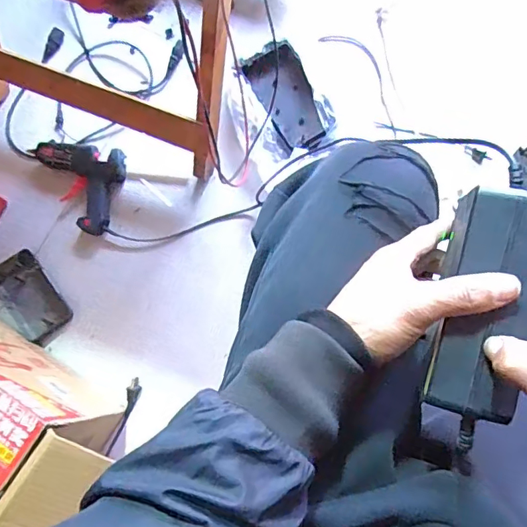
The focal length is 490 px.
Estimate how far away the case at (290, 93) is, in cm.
90.0
